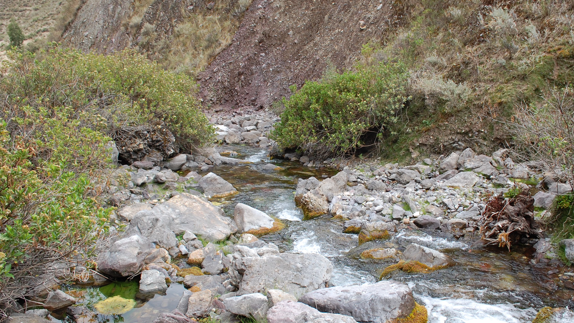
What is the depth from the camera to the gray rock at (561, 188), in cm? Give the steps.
Edges: (548, 187), (572, 190)
Real size parallel to the image plane ≈ 38.9 cm
Apparent size = √((572 − 548)² + (190 − 187)²) = 24 px
Focal length ≈ 390 px
Distance = focal length × real size / apparent size = 390 × 38.9 / 24 = 632.1 cm
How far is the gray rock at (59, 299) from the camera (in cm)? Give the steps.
Edges: (45, 300), (76, 300)
Real size parallel to the image plane ≈ 34.5 cm
Apparent size = 76 − 45 = 31 px
Distance = focal length × real size / apparent size = 390 × 34.5 / 31 = 434.0 cm
